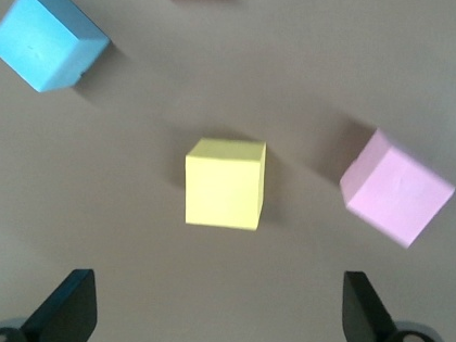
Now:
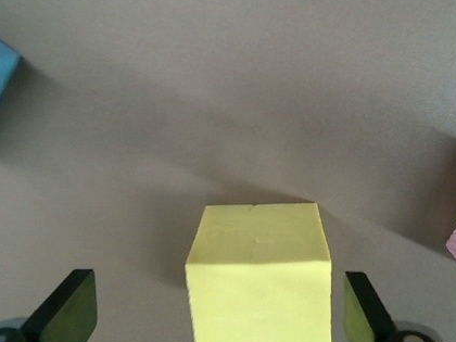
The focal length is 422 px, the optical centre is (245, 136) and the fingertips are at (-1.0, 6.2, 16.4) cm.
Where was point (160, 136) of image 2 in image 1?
[181, 95]
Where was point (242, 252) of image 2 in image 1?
[217, 154]
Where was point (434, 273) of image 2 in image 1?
[331, 196]
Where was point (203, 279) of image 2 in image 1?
[194, 165]
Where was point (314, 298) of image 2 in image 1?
[250, 181]
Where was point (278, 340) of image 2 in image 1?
[230, 205]
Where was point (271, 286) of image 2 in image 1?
[229, 172]
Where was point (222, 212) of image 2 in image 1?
[210, 140]
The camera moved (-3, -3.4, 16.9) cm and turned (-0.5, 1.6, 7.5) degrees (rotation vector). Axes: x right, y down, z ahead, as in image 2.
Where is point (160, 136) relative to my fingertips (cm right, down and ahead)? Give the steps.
Match in image 1: (181, 95)
Lens distortion: small
Corrected for the turn = (181, 95) rotated by (0.5, -1.6, -7.5) degrees = (164, 101)
Shift in y = 101 − 136 = -35 px
Pixels from centre = 101 − 136 = -35 px
Depth = (focal length × move down − pixels from centre × move ahead) ÷ shift = (422 × (-3.4) − (-35) × 16.9) ÷ (-35) = (-1434.8 − (-591.5)) ÷ (-35) = -843.3 ÷ (-35) = 24.1 cm
Right of the camera = (x − centre x) × depth ÷ focal length = (160 − 245) × 24.1 ÷ 422 = -4.9 cm
Down from the camera = (y − centre y) × depth ÷ focal length = (136 − 136) × 24.1 ÷ 422 = 0.0 cm
Offset = (right, down, depth) − fingertips = (-4.9, 0.0, 24.1) − (-1.0, 6.2, 16.4) = (-3.9, -6.2, 7.7) cm
Would the fingertips close on that exact spot? no
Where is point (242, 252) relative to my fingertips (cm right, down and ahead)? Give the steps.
Match in image 1: (217, 154)
Lens distortion: small
Corrected for the turn = (217, 154) rotated by (0.5, -1.6, -7.5) degrees = (208, 155)
Shift in y = 155 − 252 = -97 px
Pixels from centre = 155 − 136 = 19 px
Depth = (focal length × move down − pixels from centre × move ahead) ÷ shift = (422 × (-3.4) − 19 × 16.9) ÷ (-97) = (-1434.8 − 321.1) ÷ (-97) = -1755.9 ÷ (-97) = 18.1 cm
Right of the camera = (x − centre x) × depth ÷ focal length = (242 − 245) × 18.1 ÷ 422 = -0.1 cm
Down from the camera = (y − centre y) × depth ÷ focal length = (252 − 136) × 18.1 ÷ 422 = 5.0 cm
Offset = (right, down, depth) − fingertips = (-0.1, 5.0, 18.1) − (-1.0, 6.2, 16.4) = (0.9, -1.2, 1.7) cm
Would the fingertips close on that exact spot? no
